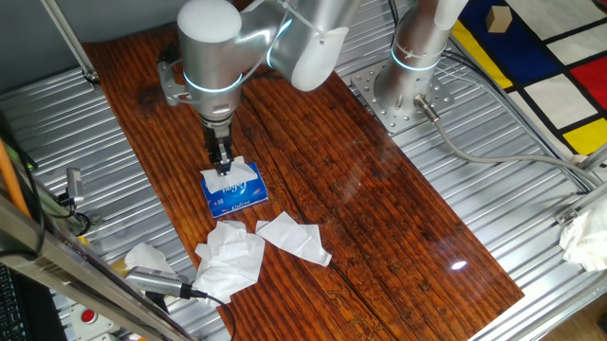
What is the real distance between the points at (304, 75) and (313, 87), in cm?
4.4
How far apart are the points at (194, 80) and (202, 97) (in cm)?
4.0
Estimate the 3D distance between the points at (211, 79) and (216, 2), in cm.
13.0
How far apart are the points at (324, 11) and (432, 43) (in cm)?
43.8
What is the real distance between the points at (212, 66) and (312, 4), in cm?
18.3
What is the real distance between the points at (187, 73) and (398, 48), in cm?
55.6
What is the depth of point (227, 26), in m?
0.642
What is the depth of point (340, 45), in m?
0.710
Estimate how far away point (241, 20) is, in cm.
66.2
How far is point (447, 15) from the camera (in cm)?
91.7
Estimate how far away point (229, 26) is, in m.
0.644
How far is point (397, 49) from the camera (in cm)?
107.0
